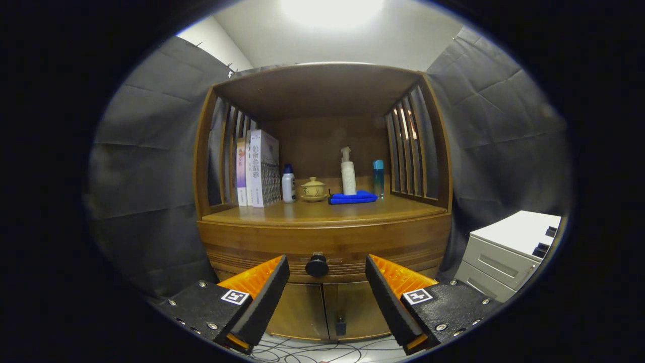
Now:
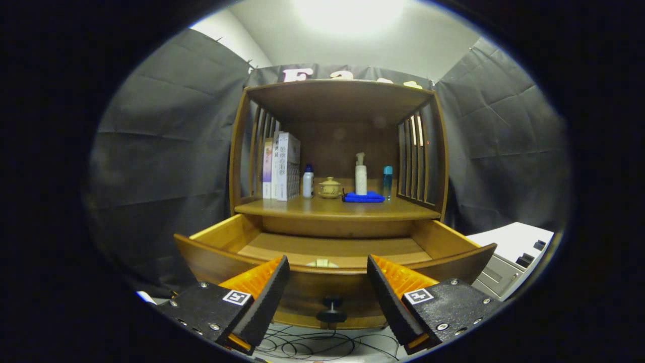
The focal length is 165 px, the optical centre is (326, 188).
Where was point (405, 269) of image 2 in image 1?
on the gripper
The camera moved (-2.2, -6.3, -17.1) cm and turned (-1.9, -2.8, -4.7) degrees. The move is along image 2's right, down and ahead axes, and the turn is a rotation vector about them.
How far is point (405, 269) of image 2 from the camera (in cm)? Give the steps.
Match in image 1: it moves with the camera, so can't triangulate
Depth by eye ≈ 10.2 cm
